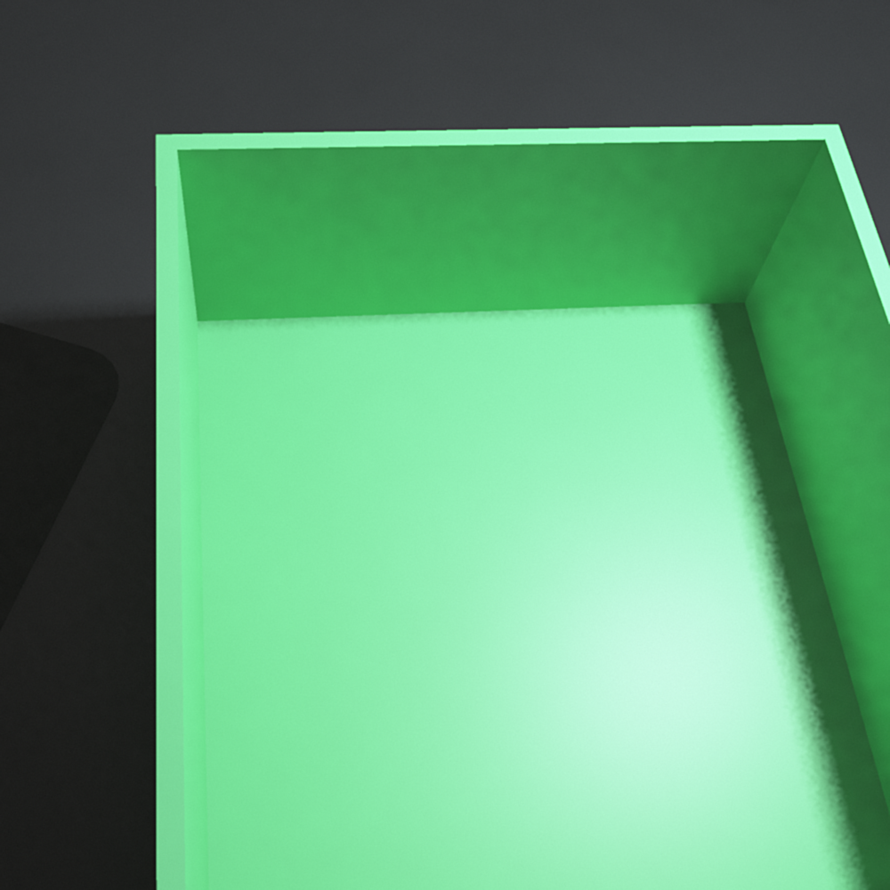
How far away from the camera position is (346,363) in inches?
17.64

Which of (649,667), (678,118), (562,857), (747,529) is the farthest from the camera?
(678,118)

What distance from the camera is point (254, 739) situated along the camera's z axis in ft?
1.239

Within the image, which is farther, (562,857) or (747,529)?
(747,529)

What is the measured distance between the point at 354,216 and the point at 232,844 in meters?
0.195

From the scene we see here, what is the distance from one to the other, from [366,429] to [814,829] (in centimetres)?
18.9

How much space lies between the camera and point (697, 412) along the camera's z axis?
45.2 centimetres

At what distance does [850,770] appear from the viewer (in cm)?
39.0

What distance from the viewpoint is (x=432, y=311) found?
461 mm

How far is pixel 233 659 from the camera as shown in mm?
389

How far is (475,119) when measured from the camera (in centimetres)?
51.7

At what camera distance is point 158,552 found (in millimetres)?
312

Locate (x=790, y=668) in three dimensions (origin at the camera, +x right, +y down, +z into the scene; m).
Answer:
(0.109, 0.071, 0.405)

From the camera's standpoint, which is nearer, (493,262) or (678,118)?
(493,262)

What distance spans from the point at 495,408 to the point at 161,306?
0.449ft

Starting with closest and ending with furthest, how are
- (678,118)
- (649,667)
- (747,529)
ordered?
(649,667)
(747,529)
(678,118)

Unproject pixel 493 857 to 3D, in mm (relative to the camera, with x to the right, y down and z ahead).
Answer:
(14, 118, 367)

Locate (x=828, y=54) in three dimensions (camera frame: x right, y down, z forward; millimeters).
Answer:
(166, -169, 557)

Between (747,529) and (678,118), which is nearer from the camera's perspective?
(747,529)

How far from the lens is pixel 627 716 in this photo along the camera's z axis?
392 mm

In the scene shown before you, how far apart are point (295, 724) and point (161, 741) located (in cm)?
9.6

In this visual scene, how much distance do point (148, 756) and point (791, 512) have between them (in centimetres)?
22.3

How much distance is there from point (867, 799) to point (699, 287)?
0.611ft
